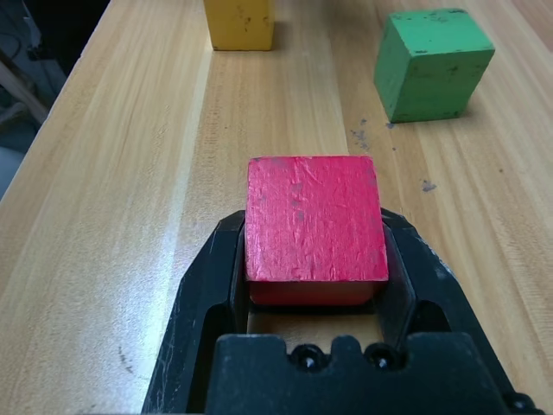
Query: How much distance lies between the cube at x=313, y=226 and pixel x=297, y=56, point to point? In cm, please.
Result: 15.5 cm.
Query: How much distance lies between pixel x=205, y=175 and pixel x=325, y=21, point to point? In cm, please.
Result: 15.9 cm.
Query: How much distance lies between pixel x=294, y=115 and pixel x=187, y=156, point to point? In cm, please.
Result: 6.3 cm.
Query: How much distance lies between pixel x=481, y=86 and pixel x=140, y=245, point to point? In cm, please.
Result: 20.8 cm.
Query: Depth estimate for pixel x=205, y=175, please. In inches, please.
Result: 6.6 in.
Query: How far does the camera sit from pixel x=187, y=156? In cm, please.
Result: 17.4 cm.
